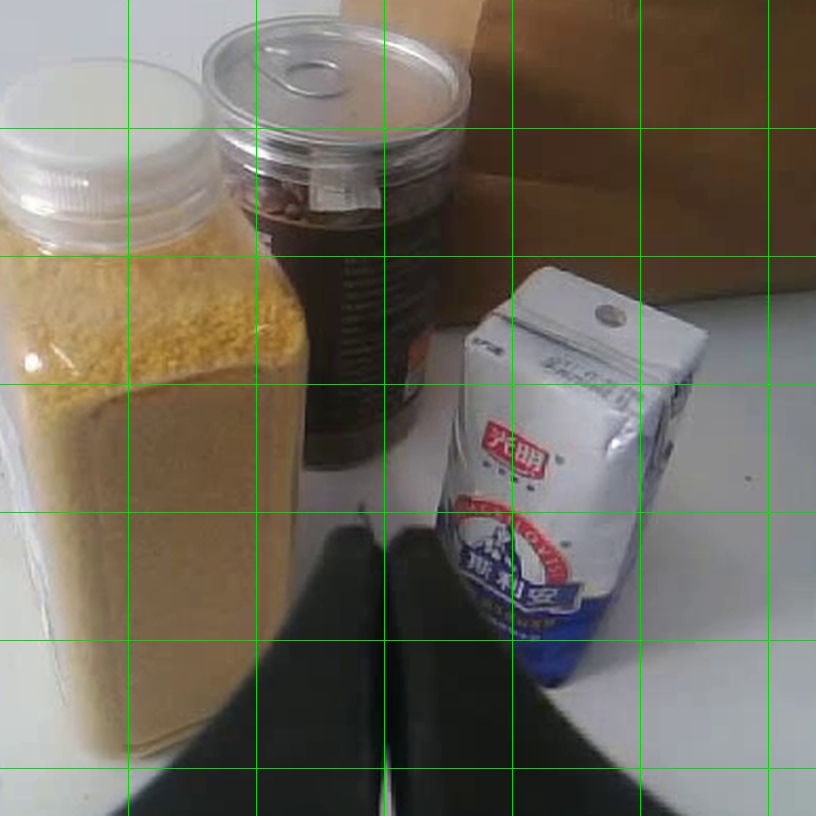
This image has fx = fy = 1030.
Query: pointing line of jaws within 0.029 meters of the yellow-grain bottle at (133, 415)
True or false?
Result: false
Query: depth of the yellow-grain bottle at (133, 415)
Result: 0.177 meters
